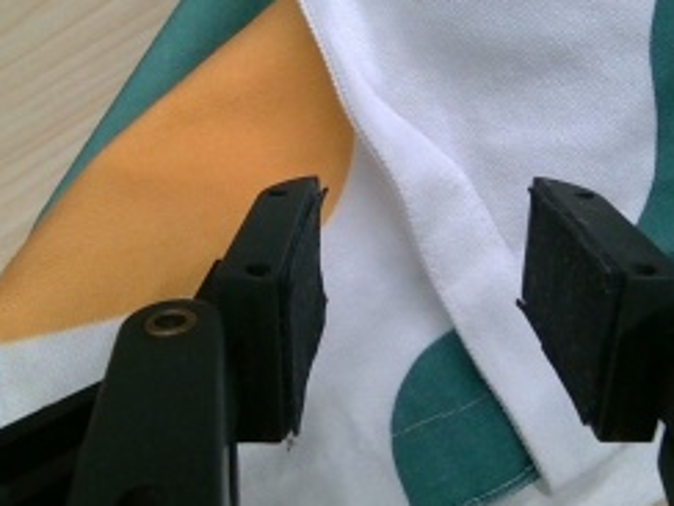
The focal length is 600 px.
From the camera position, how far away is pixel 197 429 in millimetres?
60

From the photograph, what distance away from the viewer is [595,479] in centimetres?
15.2

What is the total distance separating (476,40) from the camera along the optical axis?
16.4 centimetres

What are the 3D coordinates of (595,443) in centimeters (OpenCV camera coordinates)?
(6.7, 4.9, 15.2)

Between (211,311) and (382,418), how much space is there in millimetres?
90

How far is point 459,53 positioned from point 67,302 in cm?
12.2

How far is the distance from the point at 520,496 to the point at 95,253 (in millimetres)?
123

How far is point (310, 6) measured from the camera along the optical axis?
16.2cm

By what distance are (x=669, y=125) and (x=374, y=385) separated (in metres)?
0.111

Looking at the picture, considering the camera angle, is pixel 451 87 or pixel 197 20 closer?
pixel 451 87

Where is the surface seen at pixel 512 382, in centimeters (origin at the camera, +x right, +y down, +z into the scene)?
(4.7, 3.5, 15.9)

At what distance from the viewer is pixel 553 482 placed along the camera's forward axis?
5.74 inches

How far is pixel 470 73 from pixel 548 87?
2.2cm

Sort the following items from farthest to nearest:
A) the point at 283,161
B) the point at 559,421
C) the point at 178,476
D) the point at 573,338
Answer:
the point at 283,161 → the point at 559,421 → the point at 573,338 → the point at 178,476

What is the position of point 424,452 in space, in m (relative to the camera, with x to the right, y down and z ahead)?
(0.022, 0.050, 0.153)

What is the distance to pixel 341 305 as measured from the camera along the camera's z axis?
17.4 centimetres

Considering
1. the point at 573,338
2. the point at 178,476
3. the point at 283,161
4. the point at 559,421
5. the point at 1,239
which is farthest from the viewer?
the point at 1,239

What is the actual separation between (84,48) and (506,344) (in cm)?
19.3

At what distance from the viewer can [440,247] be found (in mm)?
163

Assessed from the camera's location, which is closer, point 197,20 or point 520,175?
point 520,175

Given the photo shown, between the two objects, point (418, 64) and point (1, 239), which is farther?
point (1, 239)

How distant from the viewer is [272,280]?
0.080 metres

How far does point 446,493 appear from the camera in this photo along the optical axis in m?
0.147
